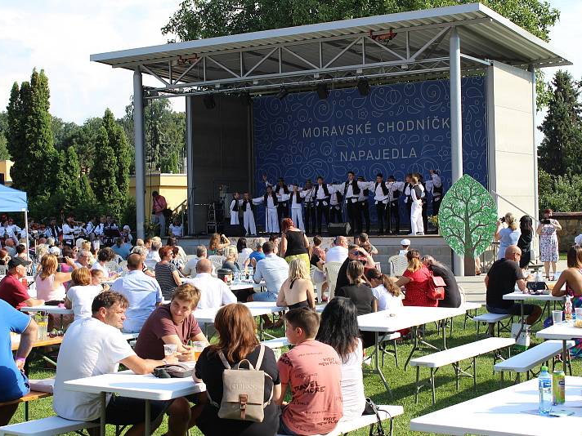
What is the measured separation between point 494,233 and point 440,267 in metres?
5.92

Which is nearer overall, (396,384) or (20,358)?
(20,358)

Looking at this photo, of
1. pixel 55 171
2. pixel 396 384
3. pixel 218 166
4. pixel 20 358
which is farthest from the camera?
pixel 55 171

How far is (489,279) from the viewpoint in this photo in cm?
904

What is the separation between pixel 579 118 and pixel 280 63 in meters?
32.1

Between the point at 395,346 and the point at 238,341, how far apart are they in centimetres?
435

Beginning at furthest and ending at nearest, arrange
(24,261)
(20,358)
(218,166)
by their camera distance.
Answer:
(218,166)
(24,261)
(20,358)

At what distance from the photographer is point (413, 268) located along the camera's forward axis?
8.83 metres

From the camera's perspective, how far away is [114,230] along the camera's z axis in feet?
80.3

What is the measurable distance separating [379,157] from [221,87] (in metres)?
4.64

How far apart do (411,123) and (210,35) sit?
883 cm

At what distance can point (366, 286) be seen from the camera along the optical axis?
7.79 m

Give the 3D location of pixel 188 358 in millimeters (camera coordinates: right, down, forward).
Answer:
(-605, 826, 5117)

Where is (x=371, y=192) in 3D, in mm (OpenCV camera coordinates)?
(1962, -627, 21215)

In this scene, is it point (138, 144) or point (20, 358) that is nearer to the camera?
point (20, 358)

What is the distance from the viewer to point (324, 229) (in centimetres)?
2156

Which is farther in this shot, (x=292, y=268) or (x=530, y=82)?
(x=530, y=82)

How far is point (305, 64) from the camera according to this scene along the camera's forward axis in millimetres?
21522

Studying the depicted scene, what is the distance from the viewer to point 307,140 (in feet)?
75.3

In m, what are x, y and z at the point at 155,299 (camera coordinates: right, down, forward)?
(-1.23, 0.74, 7.86)

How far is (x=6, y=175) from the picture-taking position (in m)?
53.6

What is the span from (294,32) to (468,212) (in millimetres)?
5549

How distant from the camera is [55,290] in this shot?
30.5 feet
